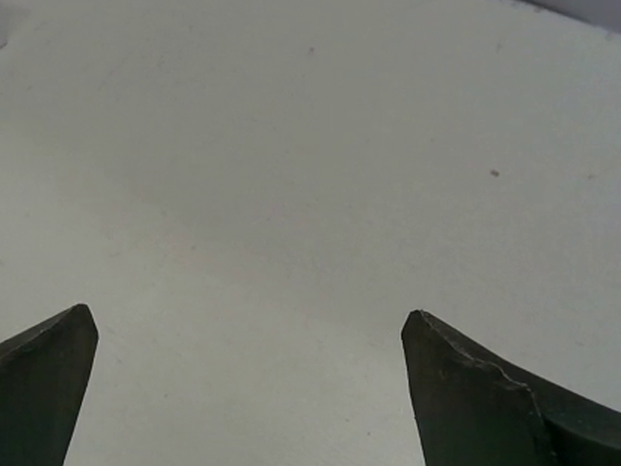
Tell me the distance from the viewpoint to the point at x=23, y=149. around 466 millimetres
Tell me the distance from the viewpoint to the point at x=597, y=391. around 357 millimetres
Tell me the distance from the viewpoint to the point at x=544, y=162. around 470 millimetres
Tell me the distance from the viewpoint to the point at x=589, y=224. around 434 millimetres
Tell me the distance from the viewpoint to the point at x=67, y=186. around 443 millimetres
